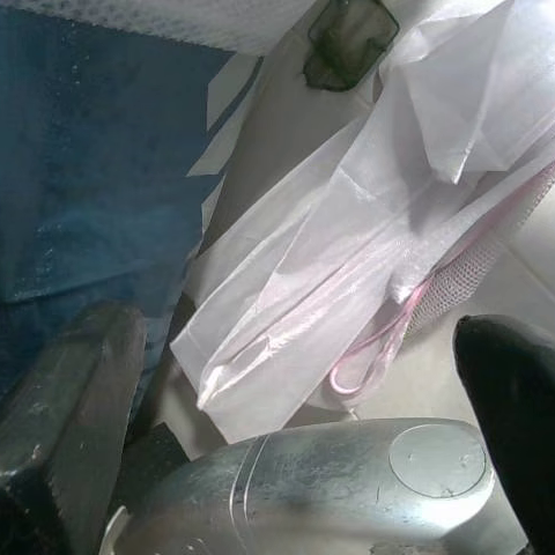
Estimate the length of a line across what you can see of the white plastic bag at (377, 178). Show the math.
True size: about 16.0 cm
Edge pixels: (334, 136), (456, 254)
Apparent size = sqrt((456 - 334)^2 + (254 - 136)^2) = 170 px
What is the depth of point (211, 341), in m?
0.610
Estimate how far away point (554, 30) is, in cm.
33.8
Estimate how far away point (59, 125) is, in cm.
30.1
